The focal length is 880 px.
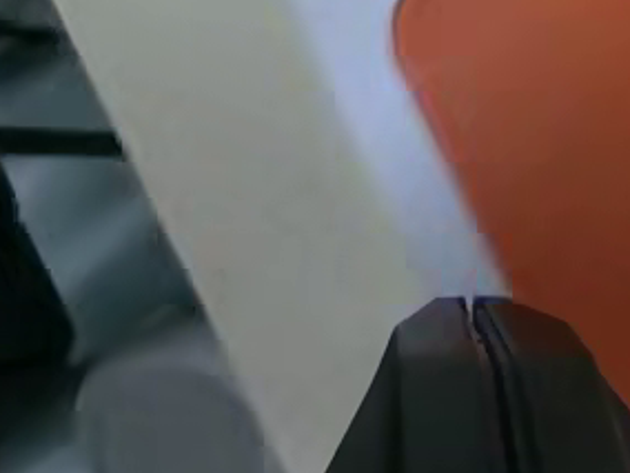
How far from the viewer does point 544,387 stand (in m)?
0.07

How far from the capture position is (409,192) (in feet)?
0.40

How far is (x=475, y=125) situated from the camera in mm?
108

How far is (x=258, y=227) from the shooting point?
0.14 m

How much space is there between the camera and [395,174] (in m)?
0.13

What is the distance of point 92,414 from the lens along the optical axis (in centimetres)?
26.7

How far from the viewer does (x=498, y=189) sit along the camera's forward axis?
0.11 meters

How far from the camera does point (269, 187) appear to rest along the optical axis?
0.14 m
